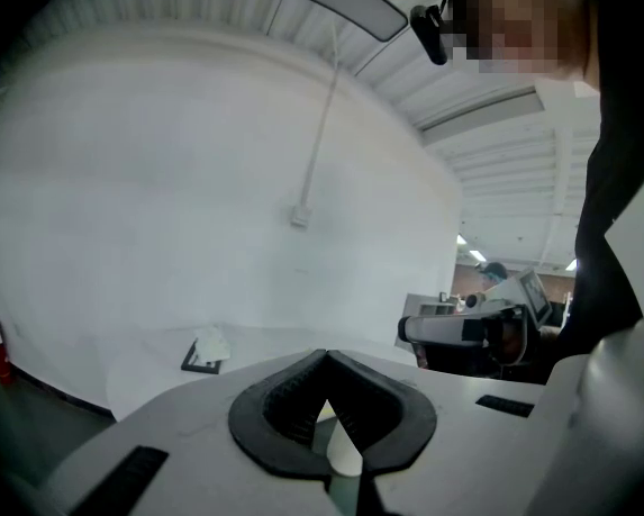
Prompt: What is the depth value of the surface at 309,281?
Response: Approx. 876 mm

Prompt: What is the depth value of the surface at 330,318?
Response: Approx. 952 mm

Prompt: What is the depth value of the surface at 291,234?
Response: Approx. 816 mm

Prompt: What is the depth value of the surface at 225,163?
Response: Approx. 652 mm

Prompt: What is the depth value of the surface at 446,318?
Response: Approx. 121 mm

Prompt: What is the depth value of the surface at 441,209?
Response: Approx. 1487 mm

Prompt: Depth of the surface at 270,265 from the viewer?
Response: Approx. 778 mm

Prompt: Give an estimate of the distance between the surface at 270,265 and the surface at 291,234.
Response: Approx. 183 mm

